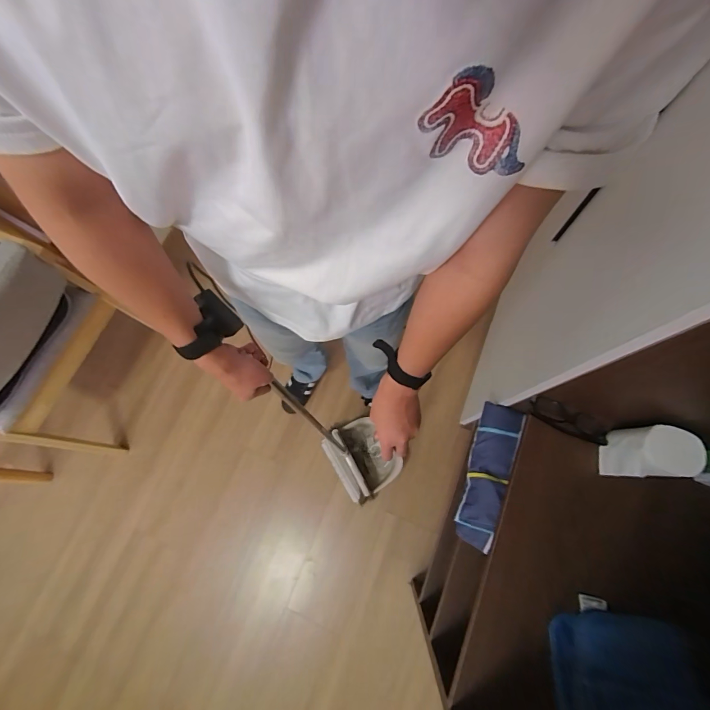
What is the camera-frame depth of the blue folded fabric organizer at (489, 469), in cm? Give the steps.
Edge pixels: (505, 406), (470, 545)
Physical span parallel to the image plane ≈ 32.8 cm
Span in the image = sqrt((505 - 470)^2 + (545 - 406)^2) = 143 px
Focal length ≈ 360 px
Distance = focal length * physical span / span in the image = 360 * 32.8 / 143 = 82.6 cm
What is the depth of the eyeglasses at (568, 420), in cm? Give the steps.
Edge pixels: (529, 403), (606, 437)
Physical span parallel to the image plane ≈ 15.9 cm
Span in the image = sqrt((606 - 529)^2 + (437 - 403)^2) = 84 px
Distance = focal length * physical span / span in the image = 360 * 15.9 / 84 = 68.1 cm
